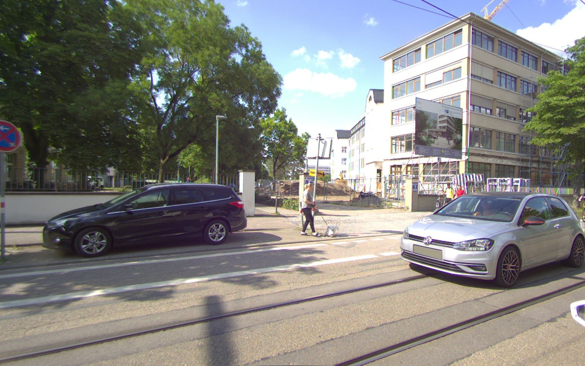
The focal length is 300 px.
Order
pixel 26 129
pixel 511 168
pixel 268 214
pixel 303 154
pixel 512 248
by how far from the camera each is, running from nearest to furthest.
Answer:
1. pixel 512 248
2. pixel 303 154
3. pixel 268 214
4. pixel 26 129
5. pixel 511 168

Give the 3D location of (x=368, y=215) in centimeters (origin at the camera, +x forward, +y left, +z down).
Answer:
(1440, -353, 141)

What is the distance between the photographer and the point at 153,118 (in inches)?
669

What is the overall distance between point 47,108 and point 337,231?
16551 mm

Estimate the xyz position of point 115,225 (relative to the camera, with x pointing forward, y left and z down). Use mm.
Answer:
(6440, 3836, 838)

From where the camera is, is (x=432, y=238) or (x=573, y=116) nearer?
(x=432, y=238)

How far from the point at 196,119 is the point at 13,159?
63.4 feet

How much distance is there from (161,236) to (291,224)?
485 cm

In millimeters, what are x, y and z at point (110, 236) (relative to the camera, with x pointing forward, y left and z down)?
(6553, 4026, 1076)

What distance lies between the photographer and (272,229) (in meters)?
9.73

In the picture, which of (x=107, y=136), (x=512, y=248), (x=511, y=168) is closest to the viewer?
(x=512, y=248)

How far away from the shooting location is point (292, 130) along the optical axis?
44.3 metres

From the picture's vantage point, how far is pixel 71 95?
16.3 metres

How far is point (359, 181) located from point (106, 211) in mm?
76459

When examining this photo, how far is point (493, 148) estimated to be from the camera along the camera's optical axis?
128 feet

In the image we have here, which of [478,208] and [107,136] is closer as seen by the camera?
[478,208]

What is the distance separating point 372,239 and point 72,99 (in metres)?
15.9

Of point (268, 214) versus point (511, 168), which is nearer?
point (268, 214)

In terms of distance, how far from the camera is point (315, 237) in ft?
29.0

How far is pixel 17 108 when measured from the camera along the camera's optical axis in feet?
48.5

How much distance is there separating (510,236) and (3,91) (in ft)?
68.2

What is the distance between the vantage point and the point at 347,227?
426 inches

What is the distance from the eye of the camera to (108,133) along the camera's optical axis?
16.9 meters
